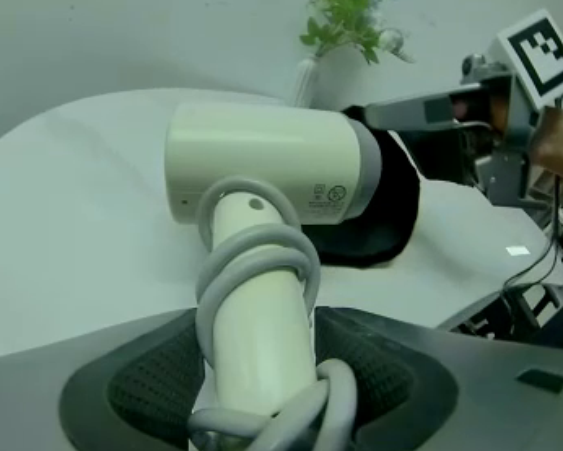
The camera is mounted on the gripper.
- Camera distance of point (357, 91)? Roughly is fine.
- 59cm.
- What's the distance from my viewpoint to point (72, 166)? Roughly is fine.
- 22cm.
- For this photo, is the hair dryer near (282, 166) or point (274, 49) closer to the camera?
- The hair dryer near (282, 166).
